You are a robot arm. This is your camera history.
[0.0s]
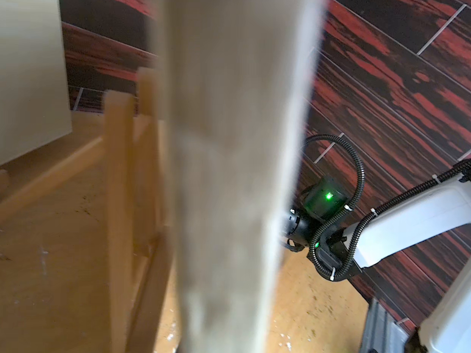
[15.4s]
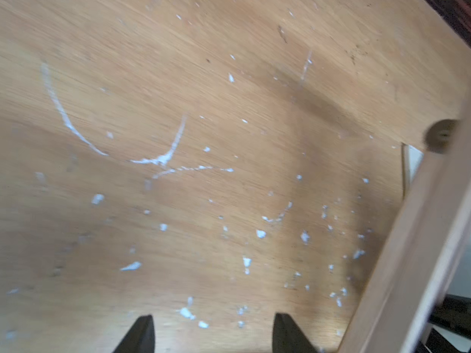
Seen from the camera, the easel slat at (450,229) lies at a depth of 16.2 cm.
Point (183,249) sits 17.8 cm from the camera.
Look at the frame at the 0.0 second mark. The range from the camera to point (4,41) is 25.5 cm.
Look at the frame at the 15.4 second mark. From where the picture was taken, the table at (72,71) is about 16.0 cm away.
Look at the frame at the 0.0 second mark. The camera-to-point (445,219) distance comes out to 38.7 cm.
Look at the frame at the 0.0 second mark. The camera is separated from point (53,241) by 30.2 cm.
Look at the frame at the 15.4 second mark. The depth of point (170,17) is 21.0 cm.
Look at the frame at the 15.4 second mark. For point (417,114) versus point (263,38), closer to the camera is point (263,38).
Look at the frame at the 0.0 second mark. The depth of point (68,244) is 31.1 cm.
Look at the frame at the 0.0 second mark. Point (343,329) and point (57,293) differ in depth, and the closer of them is point (57,293).
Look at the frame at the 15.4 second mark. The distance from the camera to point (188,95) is 20.5 cm.
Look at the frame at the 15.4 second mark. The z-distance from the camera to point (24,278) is 12.5 cm.
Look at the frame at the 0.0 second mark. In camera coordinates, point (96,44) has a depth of 46.4 cm.
